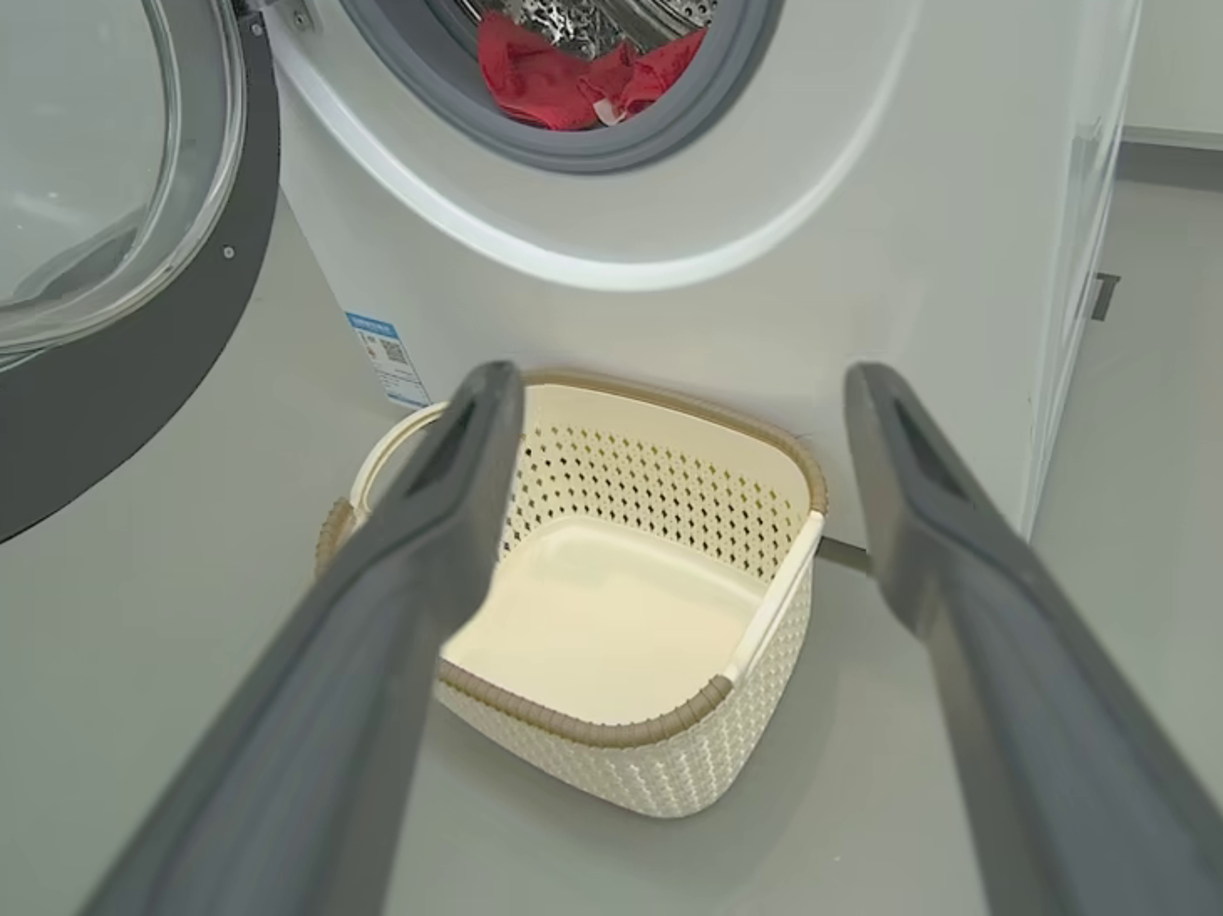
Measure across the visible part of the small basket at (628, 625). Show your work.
Physical size: about 24.5 cm
Edge pixels: (578, 788), (697, 403)
Apparent size = sqrt((697 - 578)^2 + (788 - 403)^2) = 403 px
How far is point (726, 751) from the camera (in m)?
0.440
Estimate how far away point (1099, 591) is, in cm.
54.6
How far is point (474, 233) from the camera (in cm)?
57.9
